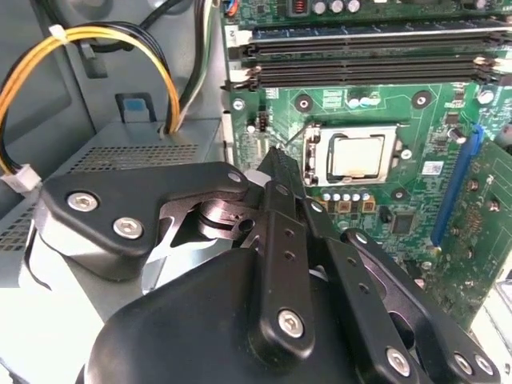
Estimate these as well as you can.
1. Is it true that the part of the motherboard seen at (385, 94) is anywhere but the left half of the image?
yes
2. In a left-to-right scan of the image, is the motherboard seen at (385, 94) met after or before the midpoint?
after
